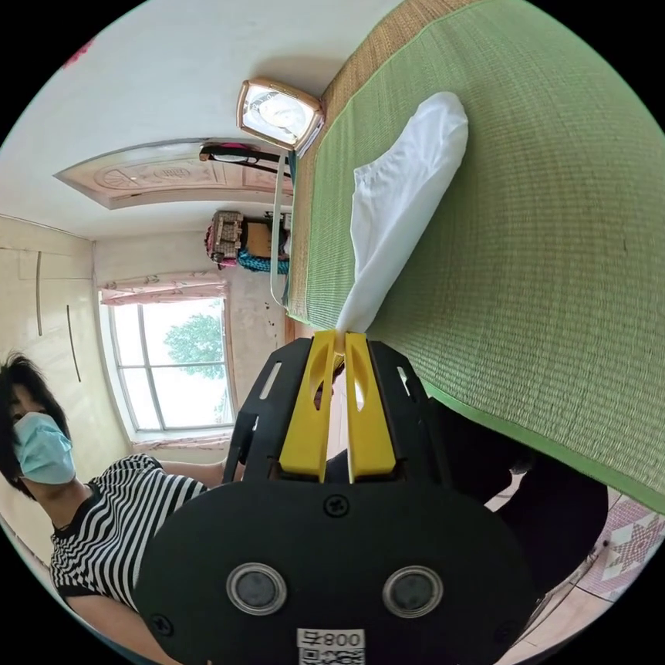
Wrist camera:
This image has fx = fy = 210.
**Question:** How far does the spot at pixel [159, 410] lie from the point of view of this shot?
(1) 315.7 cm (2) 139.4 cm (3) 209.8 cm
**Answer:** 1

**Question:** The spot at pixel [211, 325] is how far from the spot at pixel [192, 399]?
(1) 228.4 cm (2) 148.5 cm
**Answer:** 2

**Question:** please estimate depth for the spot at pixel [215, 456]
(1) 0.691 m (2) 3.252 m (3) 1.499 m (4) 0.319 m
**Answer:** 2

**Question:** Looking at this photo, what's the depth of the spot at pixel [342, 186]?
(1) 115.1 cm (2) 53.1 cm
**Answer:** 2

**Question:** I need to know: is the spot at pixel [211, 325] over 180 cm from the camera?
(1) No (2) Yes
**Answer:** 2

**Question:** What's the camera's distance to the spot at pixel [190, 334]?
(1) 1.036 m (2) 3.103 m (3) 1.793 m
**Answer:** 2

